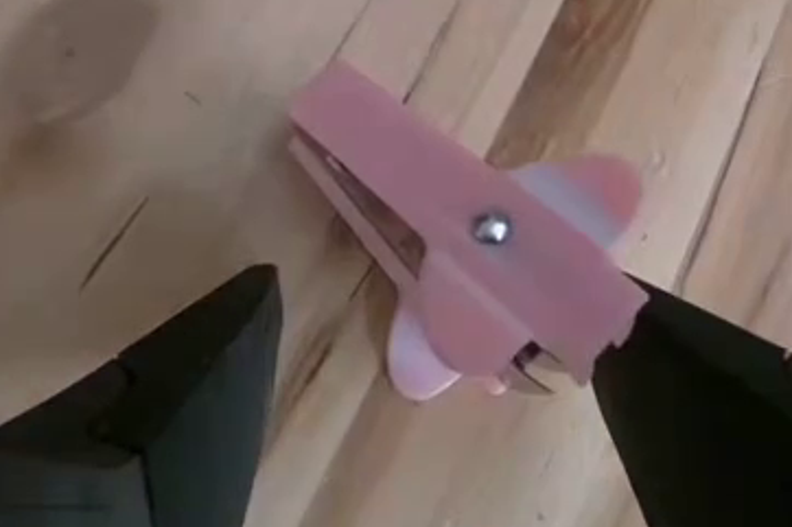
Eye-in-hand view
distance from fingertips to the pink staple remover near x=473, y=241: 2.4 cm.
